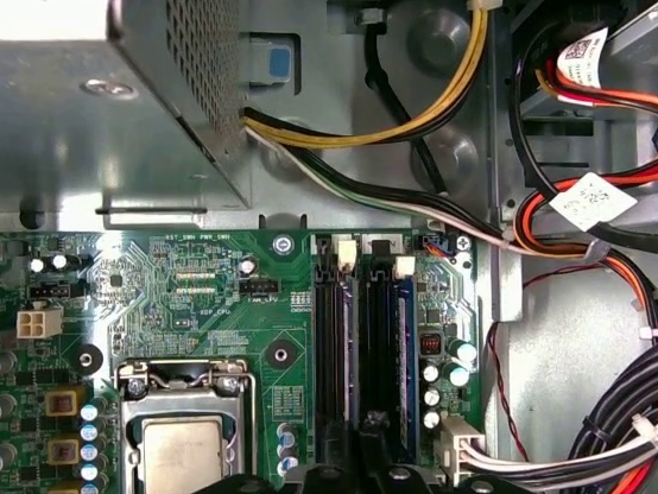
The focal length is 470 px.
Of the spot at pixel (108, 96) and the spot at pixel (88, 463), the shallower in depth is the spot at pixel (108, 96).
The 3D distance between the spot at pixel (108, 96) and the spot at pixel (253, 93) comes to 14.4 cm.
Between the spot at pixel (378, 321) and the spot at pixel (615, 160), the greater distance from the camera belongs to the spot at pixel (615, 160).
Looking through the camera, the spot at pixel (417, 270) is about 18.8 cm away.
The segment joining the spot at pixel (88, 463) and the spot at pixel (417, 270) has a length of 14.5 cm.
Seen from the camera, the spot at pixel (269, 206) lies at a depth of 19.5 cm.
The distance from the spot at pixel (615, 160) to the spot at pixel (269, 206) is 15.0 cm.
